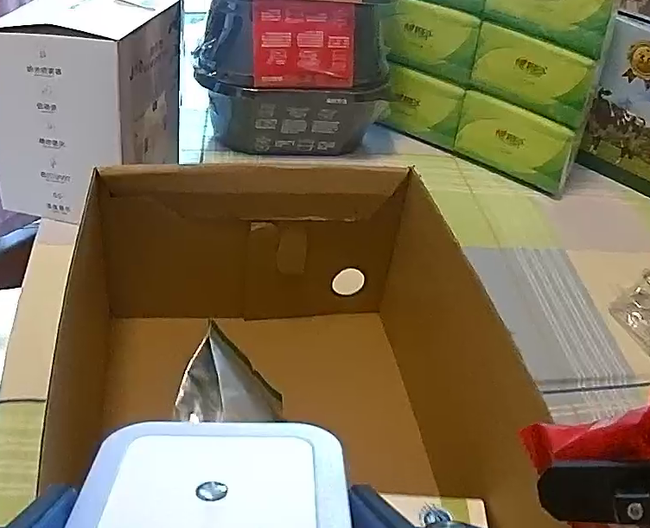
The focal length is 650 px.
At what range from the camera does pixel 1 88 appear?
0.474 metres

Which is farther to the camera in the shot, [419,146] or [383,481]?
[419,146]

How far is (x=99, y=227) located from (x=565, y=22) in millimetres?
497

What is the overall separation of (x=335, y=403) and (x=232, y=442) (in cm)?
28.1

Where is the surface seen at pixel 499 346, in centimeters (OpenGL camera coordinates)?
(8.8, -3.9, -31.4)

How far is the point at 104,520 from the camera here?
12.2 cm

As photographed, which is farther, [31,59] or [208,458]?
[31,59]

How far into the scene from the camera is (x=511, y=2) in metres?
0.618

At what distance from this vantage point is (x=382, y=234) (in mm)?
456

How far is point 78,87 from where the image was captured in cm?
46.3

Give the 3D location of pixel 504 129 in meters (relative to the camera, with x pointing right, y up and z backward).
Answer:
(0.202, 0.152, -0.692)

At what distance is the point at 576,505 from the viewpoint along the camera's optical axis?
17.4 cm

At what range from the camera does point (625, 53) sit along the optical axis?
0.681 meters

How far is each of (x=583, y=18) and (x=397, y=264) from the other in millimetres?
353

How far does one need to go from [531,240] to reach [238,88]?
0.324 meters

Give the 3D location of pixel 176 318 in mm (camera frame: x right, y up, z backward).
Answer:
(-109, -40, -467)

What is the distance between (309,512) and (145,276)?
33.6 centimetres

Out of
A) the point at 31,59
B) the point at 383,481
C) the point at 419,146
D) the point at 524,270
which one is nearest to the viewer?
the point at 383,481

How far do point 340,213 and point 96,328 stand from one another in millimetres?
177

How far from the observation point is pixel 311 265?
0.460 meters

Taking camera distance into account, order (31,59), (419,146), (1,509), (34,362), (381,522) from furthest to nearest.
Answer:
(419,146), (31,59), (34,362), (1,509), (381,522)

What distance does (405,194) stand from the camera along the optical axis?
17.21 inches

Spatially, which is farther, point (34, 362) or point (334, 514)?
point (34, 362)
